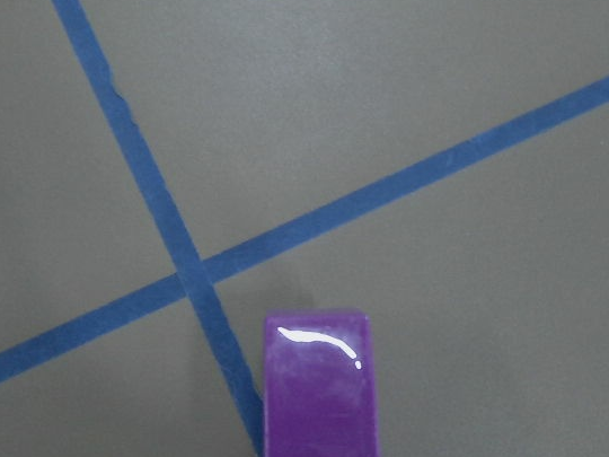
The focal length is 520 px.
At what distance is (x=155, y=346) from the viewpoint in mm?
189

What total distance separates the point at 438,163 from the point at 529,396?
0.094 metres

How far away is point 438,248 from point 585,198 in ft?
0.208

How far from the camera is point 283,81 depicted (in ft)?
0.704

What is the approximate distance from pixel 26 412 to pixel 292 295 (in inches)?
4.10

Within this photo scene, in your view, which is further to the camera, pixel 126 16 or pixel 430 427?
pixel 126 16

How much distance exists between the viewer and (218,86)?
212 millimetres

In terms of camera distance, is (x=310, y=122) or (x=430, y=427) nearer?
(x=430, y=427)

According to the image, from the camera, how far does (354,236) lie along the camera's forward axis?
7.98 inches

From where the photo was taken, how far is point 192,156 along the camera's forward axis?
0.205 meters

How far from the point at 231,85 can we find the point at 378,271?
0.094m

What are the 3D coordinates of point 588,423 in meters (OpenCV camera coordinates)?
(0.104, 0.072, 0.193)

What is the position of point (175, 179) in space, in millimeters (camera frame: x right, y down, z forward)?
(-50, -19, 203)

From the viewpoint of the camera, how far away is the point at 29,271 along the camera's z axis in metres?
0.192

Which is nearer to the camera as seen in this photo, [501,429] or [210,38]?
[501,429]

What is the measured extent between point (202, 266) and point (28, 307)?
6.5 cm

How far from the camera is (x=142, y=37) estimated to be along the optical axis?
0.704 ft

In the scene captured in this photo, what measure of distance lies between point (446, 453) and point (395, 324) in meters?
0.049

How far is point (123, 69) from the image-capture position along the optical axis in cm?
21.1

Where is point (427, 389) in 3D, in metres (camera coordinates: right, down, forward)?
(0.045, 0.059, 0.192)

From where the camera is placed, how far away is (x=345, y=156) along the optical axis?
20.9cm
